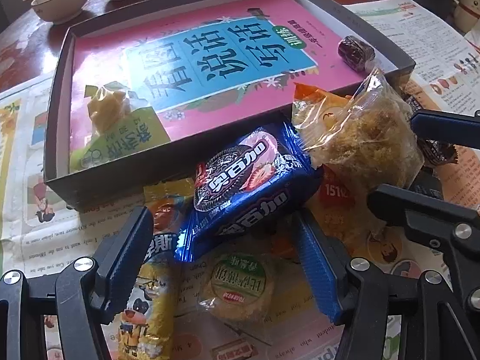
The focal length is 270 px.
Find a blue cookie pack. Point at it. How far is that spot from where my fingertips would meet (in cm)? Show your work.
Where the fingertips would meet: pixel (224, 212), depth ≈ 13.1 cm
Blue cookie pack: pixel (264, 177), depth ≈ 11.1 cm
Ahead = object depth - fingertip depth = 11.1 - 13.1 = -2.0 cm
Right of the fingertips ≈ 1.7 cm
Down from the fingertips ≈ -2.0 cm
Straight-line distance = sqrt(ahead^2 + right^2 + down^2) = sqrt((-2.0)^2 + 1.7^2 + (-2.0)^2) = 3.3 cm
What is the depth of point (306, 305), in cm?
11.9
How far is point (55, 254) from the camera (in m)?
0.138
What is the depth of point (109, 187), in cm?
15.2
